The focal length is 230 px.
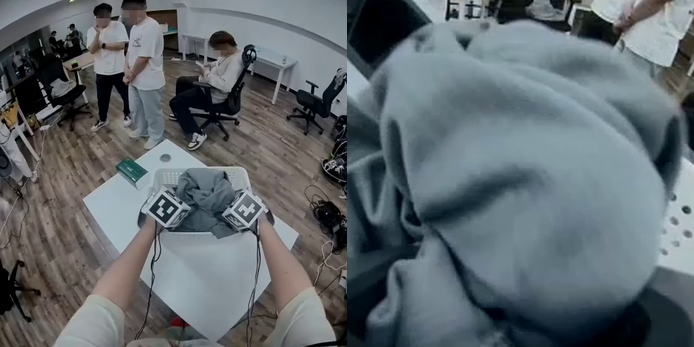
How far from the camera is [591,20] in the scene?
157.1 cm

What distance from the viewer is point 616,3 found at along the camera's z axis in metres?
1.345

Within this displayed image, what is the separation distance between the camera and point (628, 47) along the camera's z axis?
109.3 cm

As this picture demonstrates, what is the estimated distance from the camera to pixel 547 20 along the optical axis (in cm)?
224.1
